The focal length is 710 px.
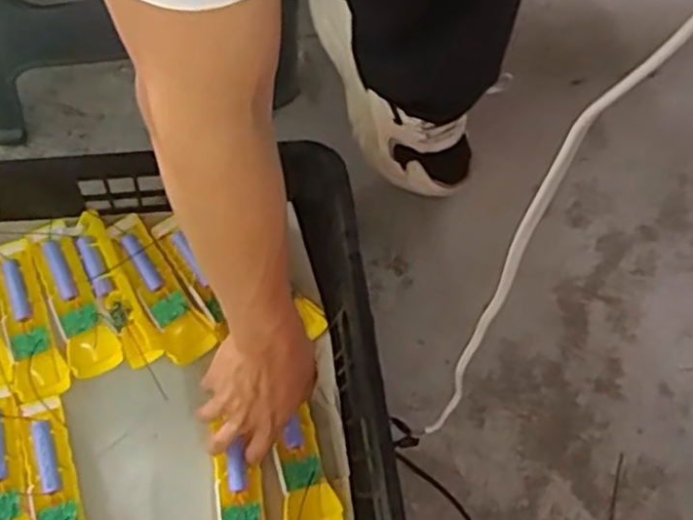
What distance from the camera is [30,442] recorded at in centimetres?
62.0

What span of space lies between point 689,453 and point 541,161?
34.3 centimetres

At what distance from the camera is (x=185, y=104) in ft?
1.03

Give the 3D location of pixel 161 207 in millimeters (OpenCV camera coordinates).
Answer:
(-196, -56, 728)

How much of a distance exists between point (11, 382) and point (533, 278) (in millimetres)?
554

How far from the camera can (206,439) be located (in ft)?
2.25

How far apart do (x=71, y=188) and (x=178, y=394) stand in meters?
0.23

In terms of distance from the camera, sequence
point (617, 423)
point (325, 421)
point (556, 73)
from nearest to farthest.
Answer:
point (325, 421), point (617, 423), point (556, 73)

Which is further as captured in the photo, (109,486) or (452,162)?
(452,162)

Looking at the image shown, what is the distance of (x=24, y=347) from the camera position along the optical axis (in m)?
0.64

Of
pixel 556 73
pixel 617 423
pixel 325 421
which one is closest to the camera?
pixel 325 421

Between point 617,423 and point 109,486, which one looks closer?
point 109,486

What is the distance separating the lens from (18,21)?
59.9 cm

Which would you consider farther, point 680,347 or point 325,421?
point 680,347

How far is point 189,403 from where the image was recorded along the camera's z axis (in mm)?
692

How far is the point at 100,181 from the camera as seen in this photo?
64.4cm

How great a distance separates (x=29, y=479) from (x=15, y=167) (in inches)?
10.92

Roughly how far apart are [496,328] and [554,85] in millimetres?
322

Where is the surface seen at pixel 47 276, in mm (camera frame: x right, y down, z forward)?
(-298, 17, 673)

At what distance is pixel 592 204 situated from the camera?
858 millimetres

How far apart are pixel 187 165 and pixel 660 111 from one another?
742mm

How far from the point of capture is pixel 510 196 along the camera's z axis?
0.86m

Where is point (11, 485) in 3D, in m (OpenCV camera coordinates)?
(-0.295, 0.199, 0.596)
